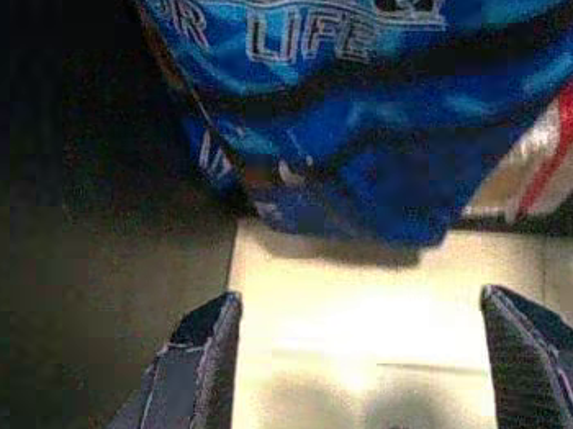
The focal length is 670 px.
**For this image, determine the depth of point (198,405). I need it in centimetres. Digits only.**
8.1

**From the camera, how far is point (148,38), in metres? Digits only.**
0.442

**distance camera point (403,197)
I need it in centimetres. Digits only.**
54.1

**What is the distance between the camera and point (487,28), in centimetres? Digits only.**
32.8

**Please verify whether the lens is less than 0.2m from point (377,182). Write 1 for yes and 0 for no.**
0

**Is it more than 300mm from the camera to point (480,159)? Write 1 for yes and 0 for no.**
1

